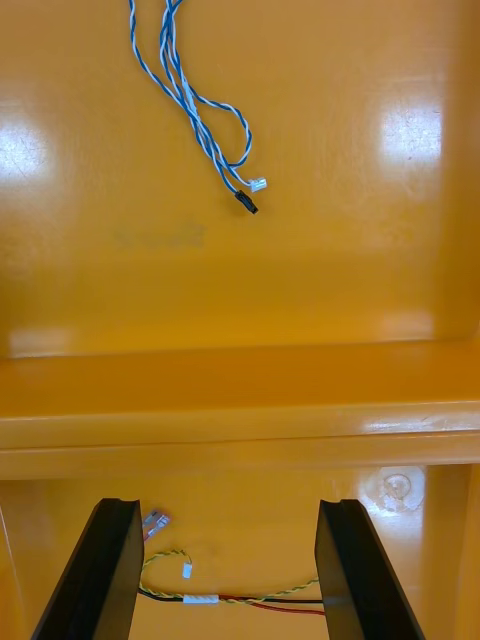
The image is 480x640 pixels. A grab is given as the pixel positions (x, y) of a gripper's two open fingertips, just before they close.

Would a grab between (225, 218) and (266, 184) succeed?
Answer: Yes

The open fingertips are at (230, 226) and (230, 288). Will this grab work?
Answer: No

